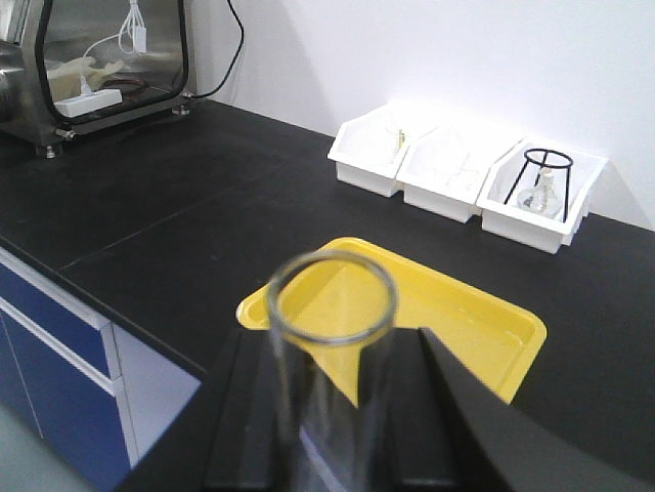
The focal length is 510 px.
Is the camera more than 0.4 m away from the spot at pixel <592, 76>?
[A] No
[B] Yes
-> [B]
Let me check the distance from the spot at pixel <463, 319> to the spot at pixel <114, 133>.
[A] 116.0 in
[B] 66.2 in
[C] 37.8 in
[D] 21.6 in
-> [C]
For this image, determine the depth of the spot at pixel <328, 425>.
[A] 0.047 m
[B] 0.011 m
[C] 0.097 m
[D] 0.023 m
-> [C]
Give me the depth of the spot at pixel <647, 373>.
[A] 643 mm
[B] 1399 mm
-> [A]
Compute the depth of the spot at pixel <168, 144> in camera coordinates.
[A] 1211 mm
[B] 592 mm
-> [A]
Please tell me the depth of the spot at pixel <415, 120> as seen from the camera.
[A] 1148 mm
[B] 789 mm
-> [A]
